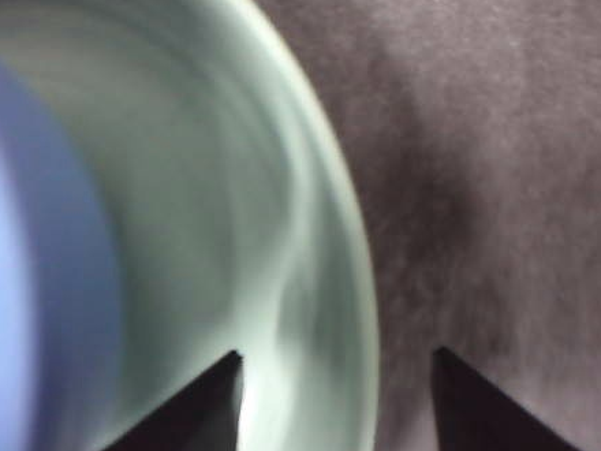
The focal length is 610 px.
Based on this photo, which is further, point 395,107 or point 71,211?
point 395,107

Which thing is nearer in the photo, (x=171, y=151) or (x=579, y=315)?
(x=579, y=315)

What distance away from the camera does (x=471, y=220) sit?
131 millimetres

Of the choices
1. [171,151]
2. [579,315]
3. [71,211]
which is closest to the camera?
[71,211]

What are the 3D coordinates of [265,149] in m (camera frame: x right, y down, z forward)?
(-0.008, -0.017, 0.141)

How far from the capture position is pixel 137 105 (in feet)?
0.502

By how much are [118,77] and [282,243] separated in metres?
0.059

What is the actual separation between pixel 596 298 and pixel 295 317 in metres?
0.063

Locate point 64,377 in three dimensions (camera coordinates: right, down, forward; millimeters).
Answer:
(-35, 23, 94)

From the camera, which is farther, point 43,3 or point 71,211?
point 43,3

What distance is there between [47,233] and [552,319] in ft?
0.320

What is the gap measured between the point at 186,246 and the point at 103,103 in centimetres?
4.2

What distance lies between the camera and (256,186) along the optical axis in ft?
0.468

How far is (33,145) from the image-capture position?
9.1cm

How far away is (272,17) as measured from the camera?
0.144 m

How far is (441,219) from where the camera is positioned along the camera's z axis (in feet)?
0.436

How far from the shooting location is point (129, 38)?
0.152 metres

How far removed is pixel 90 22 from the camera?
154 mm

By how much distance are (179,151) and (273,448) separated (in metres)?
0.073

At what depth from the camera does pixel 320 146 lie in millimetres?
123

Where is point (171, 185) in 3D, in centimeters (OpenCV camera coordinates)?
(-3.1, -1.0, 15.0)

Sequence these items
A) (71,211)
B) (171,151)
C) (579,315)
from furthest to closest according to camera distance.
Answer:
(171,151) → (579,315) → (71,211)
